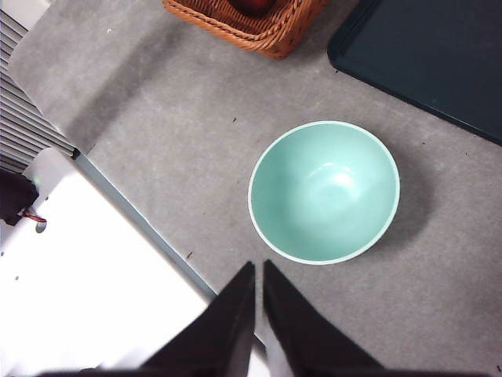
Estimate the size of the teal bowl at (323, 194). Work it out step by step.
Actual span ≈ 12.2 cm
Edges: (248, 192), (398, 192)
Span in the image = 398 - 248 = 150 px
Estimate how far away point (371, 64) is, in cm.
35.7
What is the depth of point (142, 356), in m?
0.351
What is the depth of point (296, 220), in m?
0.329
